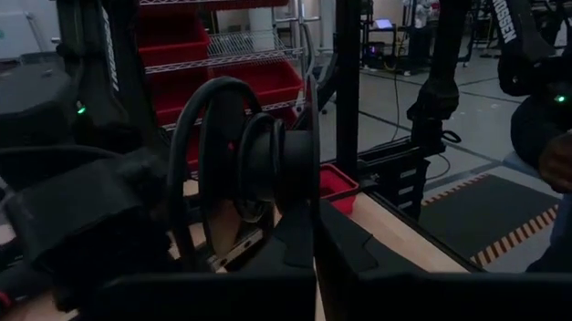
Q: So how far away from us is point (x=494, y=129) in this picture (centimeters)? Leave out the unit.
A: 285
Q: How far into the scene is point (x=150, y=17), counting from the camera (centimeters)? Leave out the unit.
A: 161
Q: Camera-to-point (x=466, y=212) range (centimeters)? Leave out the unit.
A: 170
Q: please estimate depth for point (x=264, y=83)
In centimeters, please. Leave out the unit.
A: 200
Q: Can you tell me which is farther away, point (x=456, y=222) or point (x=435, y=152)?
A: point (x=456, y=222)
Q: i need the depth for point (x=456, y=262)
In centimeters, please. Leave out the unit.
A: 40
